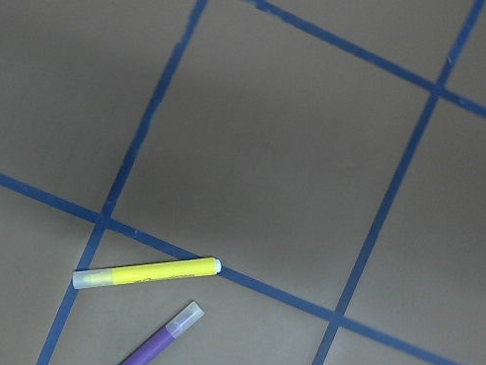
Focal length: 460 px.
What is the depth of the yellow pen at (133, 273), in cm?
39.5
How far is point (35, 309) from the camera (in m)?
0.391
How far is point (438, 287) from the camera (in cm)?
41.9
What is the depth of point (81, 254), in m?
0.394
